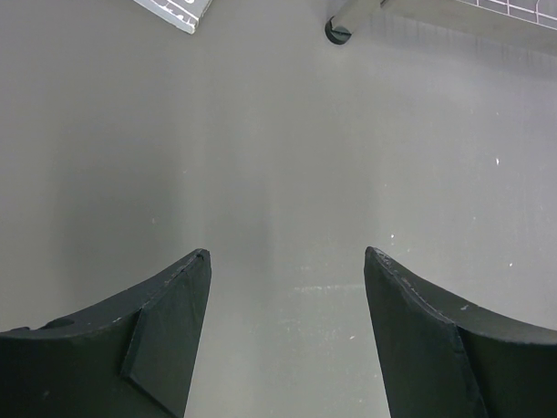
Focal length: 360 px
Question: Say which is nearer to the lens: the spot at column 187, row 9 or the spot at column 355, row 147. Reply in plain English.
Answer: The spot at column 187, row 9 is closer.

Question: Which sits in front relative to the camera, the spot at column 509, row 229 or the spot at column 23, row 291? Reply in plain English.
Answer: The spot at column 23, row 291 is the nearer one.

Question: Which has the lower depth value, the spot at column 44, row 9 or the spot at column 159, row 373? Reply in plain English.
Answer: Should be the spot at column 159, row 373.

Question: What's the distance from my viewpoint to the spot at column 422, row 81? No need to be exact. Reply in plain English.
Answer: Estimated at 34 cm.

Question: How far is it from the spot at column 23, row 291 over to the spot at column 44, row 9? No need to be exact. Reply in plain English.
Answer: My estimate is 18 cm.

